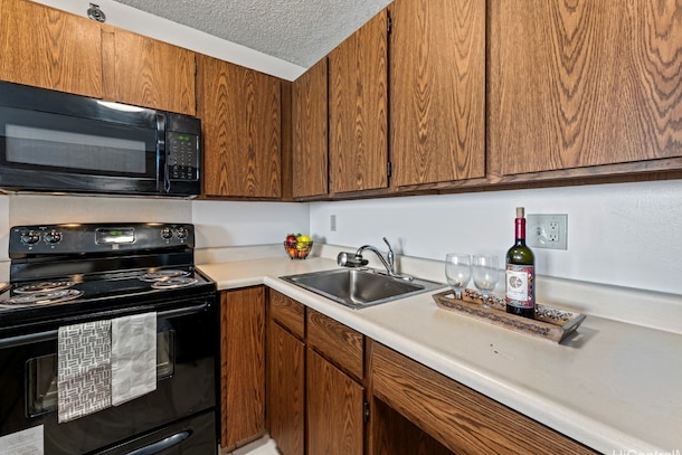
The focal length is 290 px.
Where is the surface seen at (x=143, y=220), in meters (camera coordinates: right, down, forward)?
(-1.20, -0.04, 1.80)

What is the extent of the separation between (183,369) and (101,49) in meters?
1.55

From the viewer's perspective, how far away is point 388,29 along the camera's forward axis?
126cm

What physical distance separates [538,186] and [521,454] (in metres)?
0.83

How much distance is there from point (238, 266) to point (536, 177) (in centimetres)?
167

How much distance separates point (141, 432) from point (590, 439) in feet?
5.01

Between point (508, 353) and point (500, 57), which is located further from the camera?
point (500, 57)

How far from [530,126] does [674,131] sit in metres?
0.29

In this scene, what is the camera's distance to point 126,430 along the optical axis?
3.92ft

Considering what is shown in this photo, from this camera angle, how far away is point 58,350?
1067 millimetres

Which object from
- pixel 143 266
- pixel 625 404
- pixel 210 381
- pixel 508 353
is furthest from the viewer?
pixel 143 266

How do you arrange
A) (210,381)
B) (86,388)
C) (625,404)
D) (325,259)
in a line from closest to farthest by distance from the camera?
1. (625,404)
2. (86,388)
3. (210,381)
4. (325,259)

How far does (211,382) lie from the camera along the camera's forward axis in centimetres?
140

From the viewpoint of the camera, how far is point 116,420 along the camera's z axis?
117cm

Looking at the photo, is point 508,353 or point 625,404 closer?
point 625,404

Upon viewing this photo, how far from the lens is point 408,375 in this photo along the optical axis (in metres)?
0.78

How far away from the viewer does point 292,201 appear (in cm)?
224

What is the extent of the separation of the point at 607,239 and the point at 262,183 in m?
1.73

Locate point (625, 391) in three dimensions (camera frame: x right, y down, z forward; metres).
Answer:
(0.53, 0.31, 0.53)

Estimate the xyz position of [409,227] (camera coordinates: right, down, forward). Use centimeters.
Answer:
(39, 0, 161)

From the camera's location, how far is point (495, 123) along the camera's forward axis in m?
0.90

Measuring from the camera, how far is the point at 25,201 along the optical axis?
150 cm

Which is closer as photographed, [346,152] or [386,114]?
[386,114]
